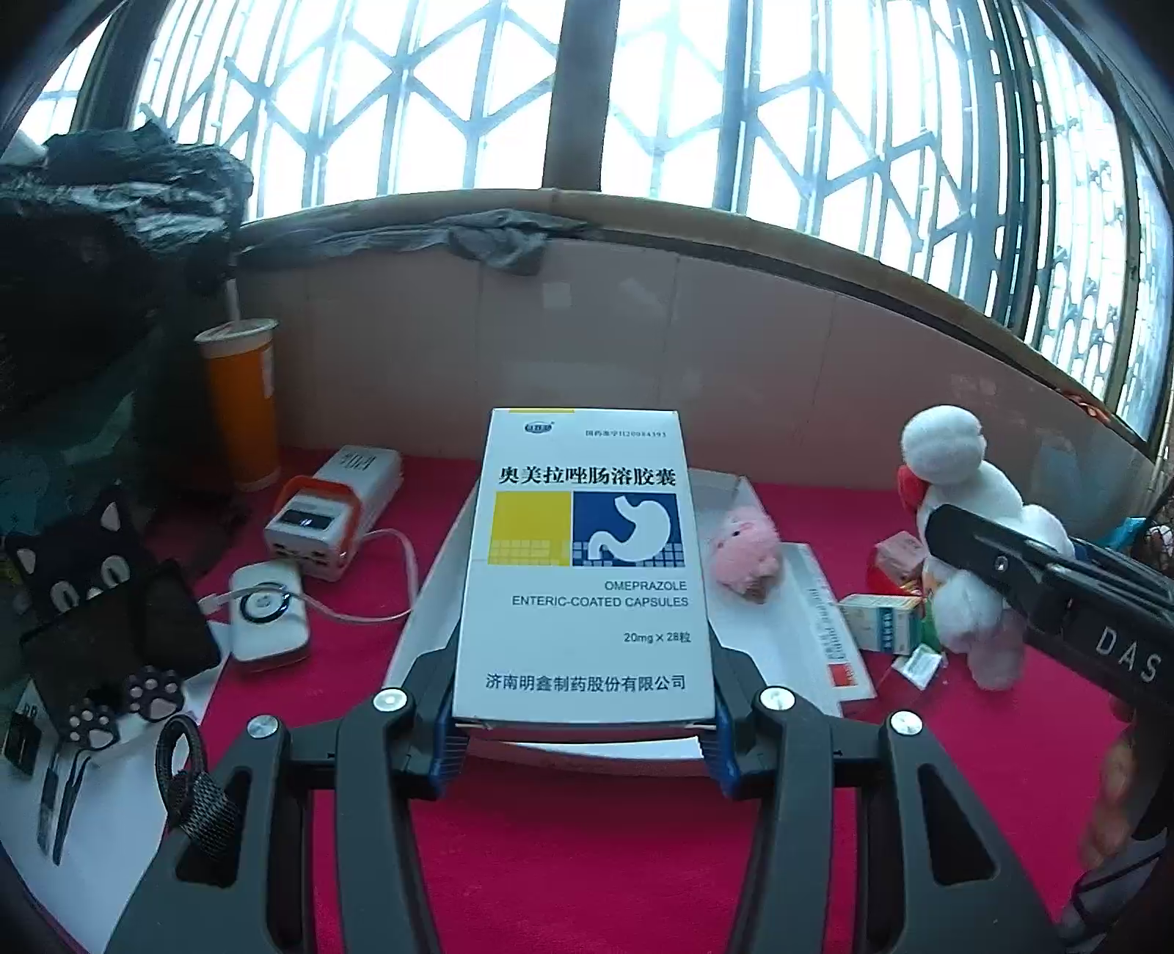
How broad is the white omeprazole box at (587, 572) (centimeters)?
4.8 centimeters.

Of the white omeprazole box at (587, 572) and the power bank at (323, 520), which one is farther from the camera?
The power bank.

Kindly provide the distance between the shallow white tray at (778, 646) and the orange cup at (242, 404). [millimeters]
507 millimeters.

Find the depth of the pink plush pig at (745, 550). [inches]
12.8 inches.

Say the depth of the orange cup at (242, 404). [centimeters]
33.6 centimeters.

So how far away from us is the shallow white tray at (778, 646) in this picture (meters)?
0.294 meters.

